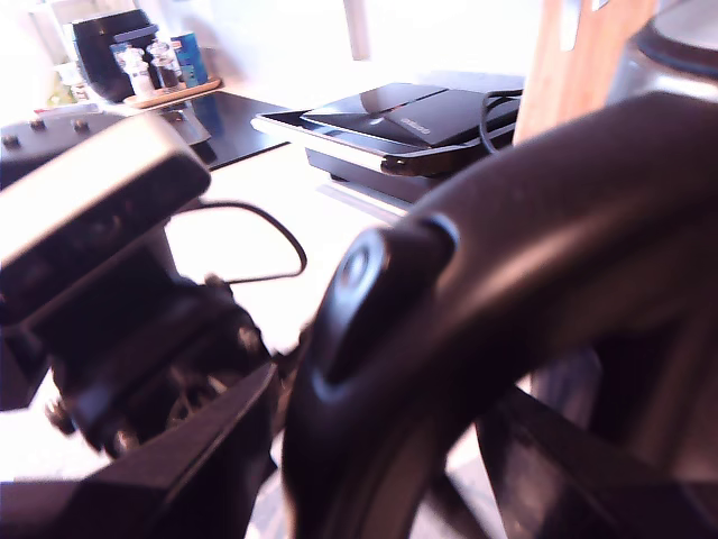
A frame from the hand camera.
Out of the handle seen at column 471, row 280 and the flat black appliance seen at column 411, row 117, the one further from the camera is the flat black appliance.
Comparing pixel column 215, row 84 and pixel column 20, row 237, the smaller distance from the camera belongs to pixel column 20, row 237.
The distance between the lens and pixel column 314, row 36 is 85.1 cm.
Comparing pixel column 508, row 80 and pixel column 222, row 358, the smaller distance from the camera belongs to pixel column 222, row 358.
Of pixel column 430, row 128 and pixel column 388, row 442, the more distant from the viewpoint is pixel column 430, row 128.
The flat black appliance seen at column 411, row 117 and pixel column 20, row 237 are 50.4 cm apart.
